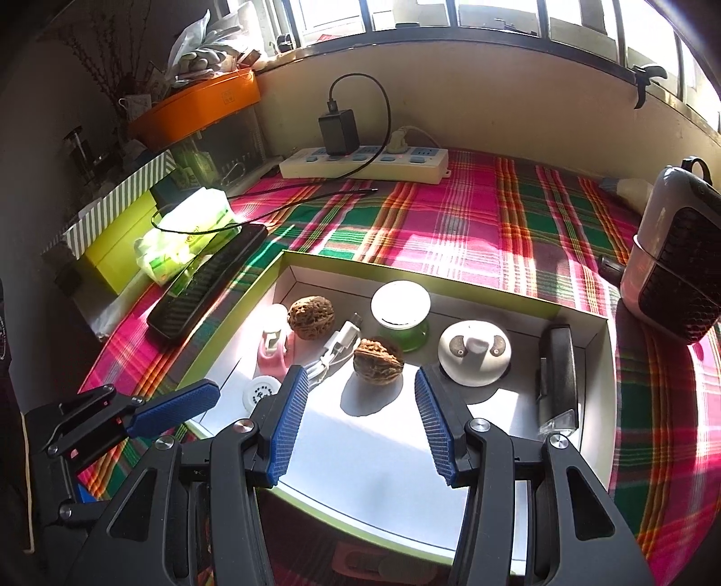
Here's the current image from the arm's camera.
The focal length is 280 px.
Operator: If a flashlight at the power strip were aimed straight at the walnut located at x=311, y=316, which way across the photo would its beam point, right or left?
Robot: left
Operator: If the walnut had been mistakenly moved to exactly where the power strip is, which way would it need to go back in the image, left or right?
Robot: left
